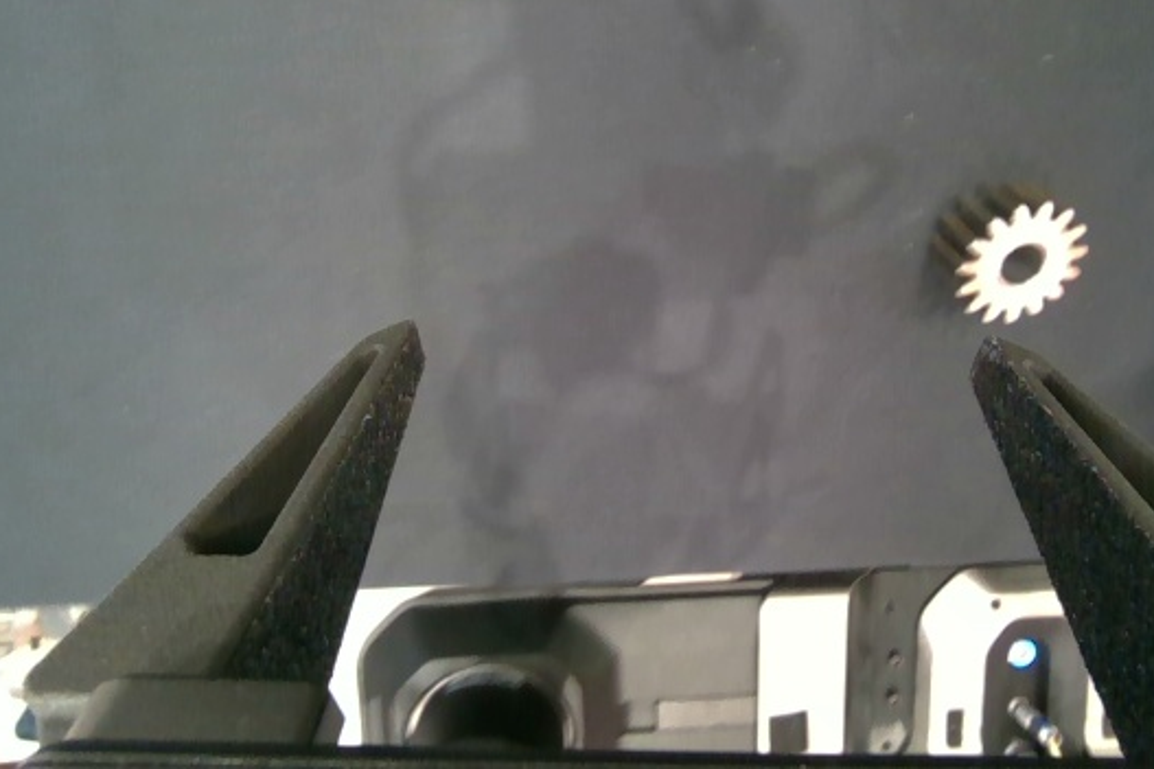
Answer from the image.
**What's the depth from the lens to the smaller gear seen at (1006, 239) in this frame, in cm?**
22.5

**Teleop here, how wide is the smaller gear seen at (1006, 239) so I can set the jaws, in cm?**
3.7

